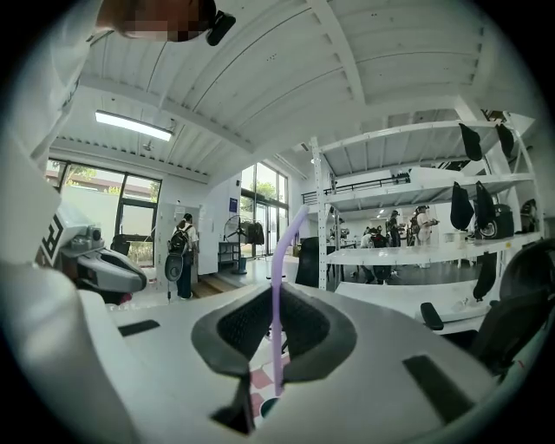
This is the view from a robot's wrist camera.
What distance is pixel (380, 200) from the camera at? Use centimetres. Pixel (380, 200) sits about 85.3 cm away.
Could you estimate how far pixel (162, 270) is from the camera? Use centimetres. About 202.7 cm.
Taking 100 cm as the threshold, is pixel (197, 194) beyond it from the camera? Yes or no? yes
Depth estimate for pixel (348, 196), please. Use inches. Roughly 30.8 in.
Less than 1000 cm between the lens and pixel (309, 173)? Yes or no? yes
